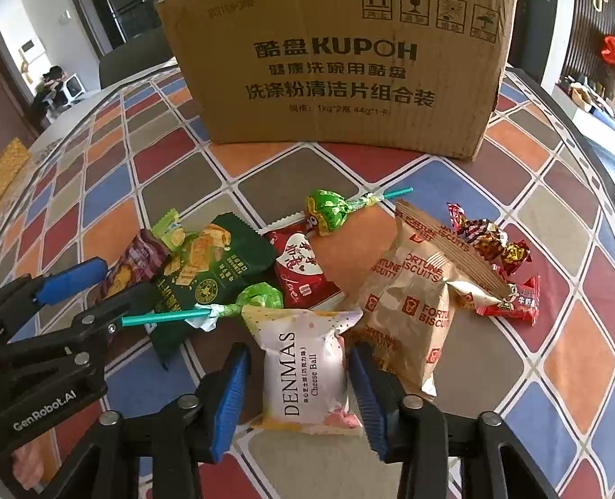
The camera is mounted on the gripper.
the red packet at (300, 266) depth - 135 mm
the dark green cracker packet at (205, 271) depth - 141 mm
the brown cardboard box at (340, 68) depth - 153 mm
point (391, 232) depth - 163 mm
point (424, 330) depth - 97 mm
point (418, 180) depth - 186 mm
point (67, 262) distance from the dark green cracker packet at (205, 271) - 179 mm
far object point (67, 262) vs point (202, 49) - Point (67, 262)
